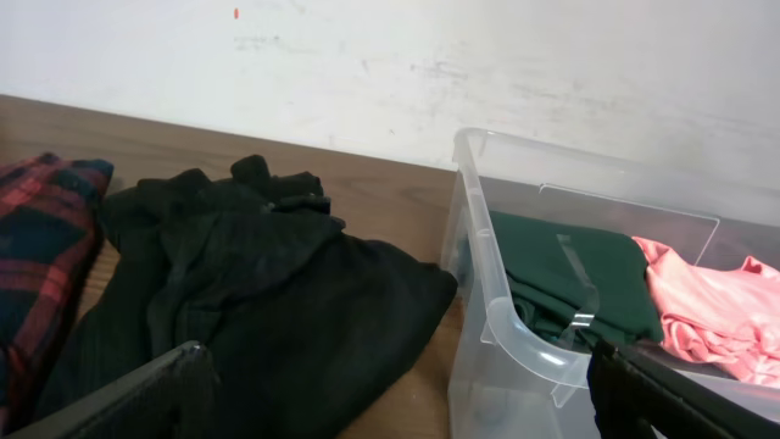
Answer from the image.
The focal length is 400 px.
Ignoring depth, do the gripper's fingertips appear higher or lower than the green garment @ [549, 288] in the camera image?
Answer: lower
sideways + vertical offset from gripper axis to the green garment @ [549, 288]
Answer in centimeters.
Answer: right by 11.9 cm, then down by 10.6 cm
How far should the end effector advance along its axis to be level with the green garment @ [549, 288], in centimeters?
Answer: 17.6 cm
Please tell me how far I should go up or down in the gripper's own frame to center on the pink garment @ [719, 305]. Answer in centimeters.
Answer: down by 14.4 cm
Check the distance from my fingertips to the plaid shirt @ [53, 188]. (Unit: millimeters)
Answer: 363 mm
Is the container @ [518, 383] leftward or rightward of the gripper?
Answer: right
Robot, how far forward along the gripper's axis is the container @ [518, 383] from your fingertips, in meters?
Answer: 0.059 m
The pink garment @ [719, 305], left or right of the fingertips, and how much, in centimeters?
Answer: right by 28.6 cm
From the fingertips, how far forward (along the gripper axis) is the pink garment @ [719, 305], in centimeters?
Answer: 20.4 cm
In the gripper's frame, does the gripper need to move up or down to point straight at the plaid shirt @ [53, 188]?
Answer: down
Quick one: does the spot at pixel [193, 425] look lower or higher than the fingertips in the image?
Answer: lower
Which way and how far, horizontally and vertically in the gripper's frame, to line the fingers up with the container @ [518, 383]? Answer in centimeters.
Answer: right by 5.9 cm, then down by 7.4 cm
